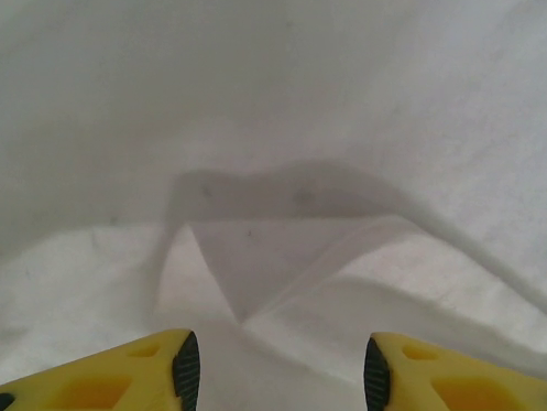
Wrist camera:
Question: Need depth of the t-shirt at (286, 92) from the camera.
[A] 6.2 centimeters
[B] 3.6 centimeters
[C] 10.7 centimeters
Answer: [C]

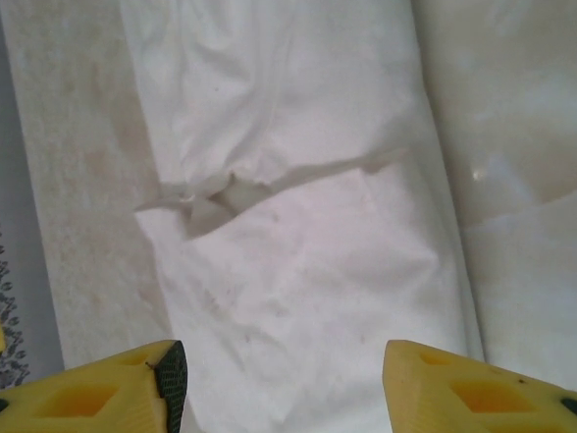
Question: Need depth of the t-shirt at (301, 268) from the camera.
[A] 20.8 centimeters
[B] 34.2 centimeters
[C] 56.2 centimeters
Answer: [A]

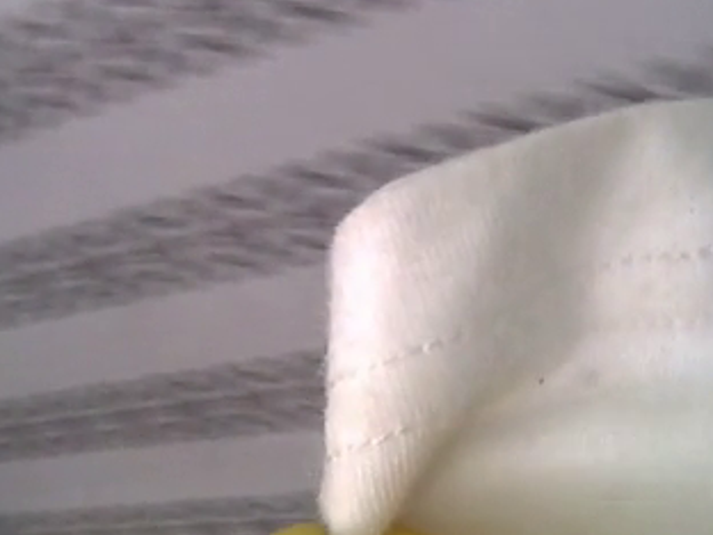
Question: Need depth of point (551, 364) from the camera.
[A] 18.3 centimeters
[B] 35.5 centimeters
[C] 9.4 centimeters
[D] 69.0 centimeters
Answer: [C]

